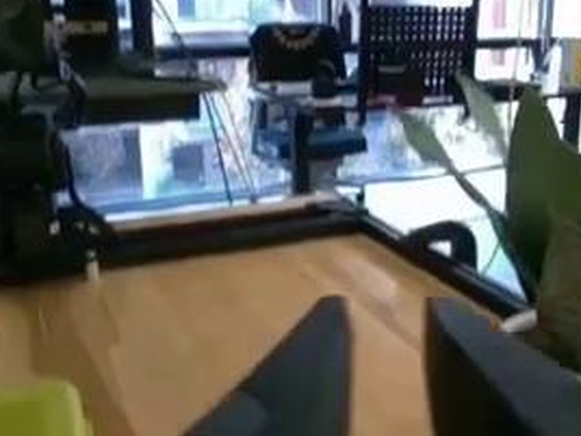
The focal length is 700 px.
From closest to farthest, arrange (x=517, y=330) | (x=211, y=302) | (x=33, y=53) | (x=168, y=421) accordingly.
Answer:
(x=517, y=330)
(x=168, y=421)
(x=33, y=53)
(x=211, y=302)

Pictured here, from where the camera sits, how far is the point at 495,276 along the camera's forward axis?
2.229 feet

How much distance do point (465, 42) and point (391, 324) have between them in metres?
2.697

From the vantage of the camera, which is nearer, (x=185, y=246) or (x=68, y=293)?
(x=68, y=293)

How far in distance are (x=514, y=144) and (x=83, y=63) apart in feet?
1.316

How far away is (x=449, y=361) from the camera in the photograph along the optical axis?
0.088 m

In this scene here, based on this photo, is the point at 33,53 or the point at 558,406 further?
the point at 33,53

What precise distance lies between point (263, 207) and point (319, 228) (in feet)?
0.351

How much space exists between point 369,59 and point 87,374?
258.7cm

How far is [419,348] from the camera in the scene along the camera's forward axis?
572 millimetres

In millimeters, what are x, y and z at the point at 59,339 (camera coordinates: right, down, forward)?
(-192, 102, 604)

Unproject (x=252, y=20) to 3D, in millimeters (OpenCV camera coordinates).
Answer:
(-193, -1042, 3717)

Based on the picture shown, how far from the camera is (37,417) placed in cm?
39.4

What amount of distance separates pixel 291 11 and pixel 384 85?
0.992 meters

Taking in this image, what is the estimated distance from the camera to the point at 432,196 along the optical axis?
378.5cm

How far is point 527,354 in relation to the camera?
82 mm

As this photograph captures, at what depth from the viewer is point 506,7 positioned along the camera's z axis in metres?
4.083

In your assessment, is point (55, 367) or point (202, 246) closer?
point (55, 367)

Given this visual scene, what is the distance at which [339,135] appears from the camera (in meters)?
3.366

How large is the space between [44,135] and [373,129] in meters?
3.140

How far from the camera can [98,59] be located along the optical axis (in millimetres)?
602

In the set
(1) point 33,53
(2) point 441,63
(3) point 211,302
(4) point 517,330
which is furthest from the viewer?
(2) point 441,63

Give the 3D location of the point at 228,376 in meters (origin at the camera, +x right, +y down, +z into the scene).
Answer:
(-0.045, 0.118, 0.535)
